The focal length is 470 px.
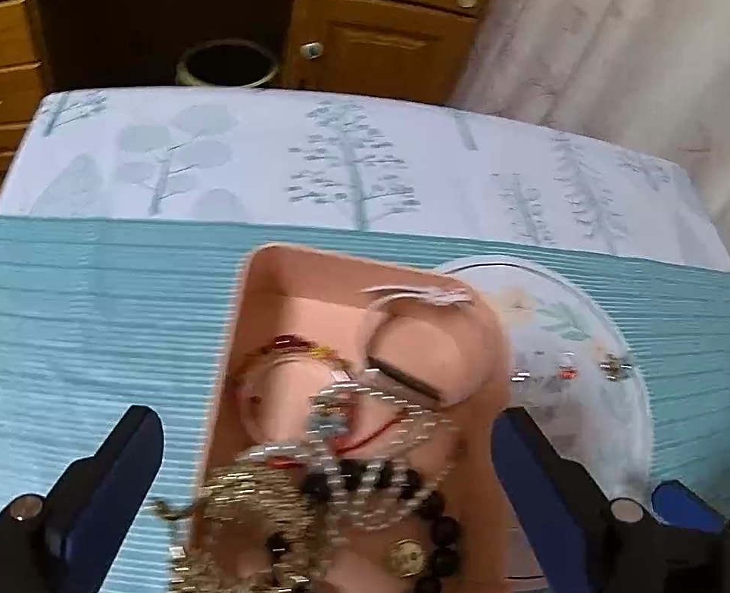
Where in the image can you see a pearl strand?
[385,504]

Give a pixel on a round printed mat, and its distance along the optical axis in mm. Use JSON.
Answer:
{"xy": [590, 420], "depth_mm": 260}

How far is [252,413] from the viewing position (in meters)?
0.215

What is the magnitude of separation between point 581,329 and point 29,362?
0.335 m

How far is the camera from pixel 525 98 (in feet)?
2.284

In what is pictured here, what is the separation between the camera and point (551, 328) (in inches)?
11.26

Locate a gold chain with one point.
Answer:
(241,541)

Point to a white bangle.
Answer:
[400, 307]

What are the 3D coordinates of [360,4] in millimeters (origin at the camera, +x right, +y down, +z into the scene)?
(2, -511, 704)

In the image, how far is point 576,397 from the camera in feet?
0.871

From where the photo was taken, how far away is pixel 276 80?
95.0 centimetres

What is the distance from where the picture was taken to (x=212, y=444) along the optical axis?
0.167 meters

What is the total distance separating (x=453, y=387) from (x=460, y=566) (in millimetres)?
96

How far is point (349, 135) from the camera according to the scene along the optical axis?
32.7 centimetres

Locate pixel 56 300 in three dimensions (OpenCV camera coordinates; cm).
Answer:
(-16.9, 0.3, 21.7)

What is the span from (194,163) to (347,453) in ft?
0.668

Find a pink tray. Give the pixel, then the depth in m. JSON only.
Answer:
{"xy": [225, 394], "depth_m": 0.186}

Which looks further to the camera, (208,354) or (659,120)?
(659,120)

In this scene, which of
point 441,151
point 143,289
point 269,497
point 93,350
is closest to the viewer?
point 269,497

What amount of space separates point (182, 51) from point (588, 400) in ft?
3.955

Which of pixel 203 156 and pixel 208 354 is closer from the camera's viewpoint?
pixel 208 354

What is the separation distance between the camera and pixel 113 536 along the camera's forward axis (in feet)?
0.244
